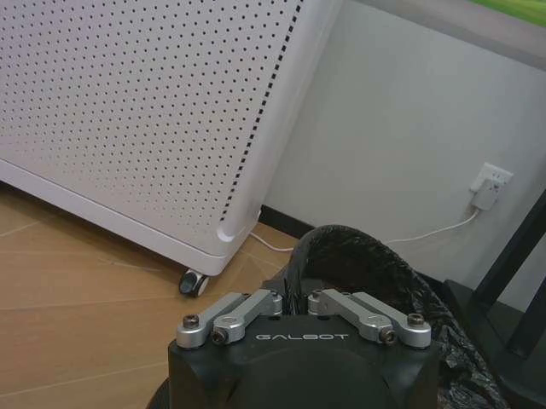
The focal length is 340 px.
- point (229, 251) depth from viewpoint: 62.2 cm.
- point (473, 233) camera depth: 96.9 cm.
- point (463, 124) vs point (66, 298) farther: Point (463, 124).
- range to point (177, 101): 52.6 cm.
